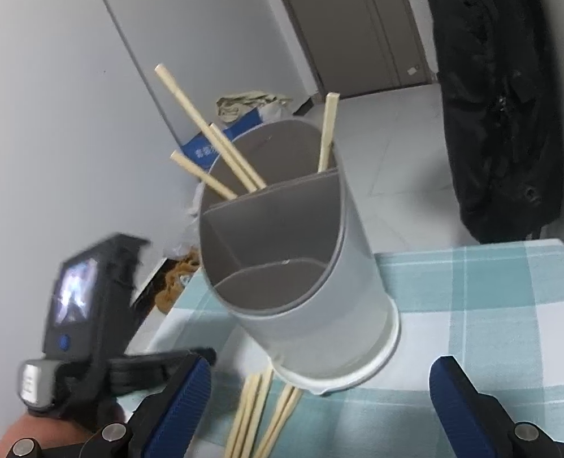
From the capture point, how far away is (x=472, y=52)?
11.41 inches

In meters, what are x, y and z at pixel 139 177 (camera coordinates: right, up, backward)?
(-0.549, 0.205, -1.252)

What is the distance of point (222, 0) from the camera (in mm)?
1698

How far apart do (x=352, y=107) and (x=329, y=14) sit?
719 millimetres

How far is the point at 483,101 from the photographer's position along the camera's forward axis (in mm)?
320

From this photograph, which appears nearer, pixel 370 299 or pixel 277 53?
pixel 370 299

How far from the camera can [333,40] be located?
221.2cm

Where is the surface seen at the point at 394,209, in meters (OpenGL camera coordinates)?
(0.369, 0.069, -1.107)

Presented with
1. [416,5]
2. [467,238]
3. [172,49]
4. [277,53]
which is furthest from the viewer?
[277,53]

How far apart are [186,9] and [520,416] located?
75.78 inches

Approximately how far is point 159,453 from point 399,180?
4.221 feet

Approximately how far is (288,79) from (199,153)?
118.4cm

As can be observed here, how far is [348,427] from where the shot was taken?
21.3 cm

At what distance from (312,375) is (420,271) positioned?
0.148 m

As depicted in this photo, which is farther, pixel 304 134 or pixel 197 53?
pixel 197 53

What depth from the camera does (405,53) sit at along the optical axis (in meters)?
2.071

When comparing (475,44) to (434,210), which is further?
(434,210)

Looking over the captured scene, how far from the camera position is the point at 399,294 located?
29.5cm

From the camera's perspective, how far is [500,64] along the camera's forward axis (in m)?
0.281

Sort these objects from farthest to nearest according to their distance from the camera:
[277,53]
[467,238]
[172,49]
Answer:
[277,53], [172,49], [467,238]

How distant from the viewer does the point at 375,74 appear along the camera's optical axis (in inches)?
89.00

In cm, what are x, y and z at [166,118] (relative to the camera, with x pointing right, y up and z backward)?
(-50.2, 47.9, -138.3)

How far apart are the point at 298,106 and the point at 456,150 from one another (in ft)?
7.014
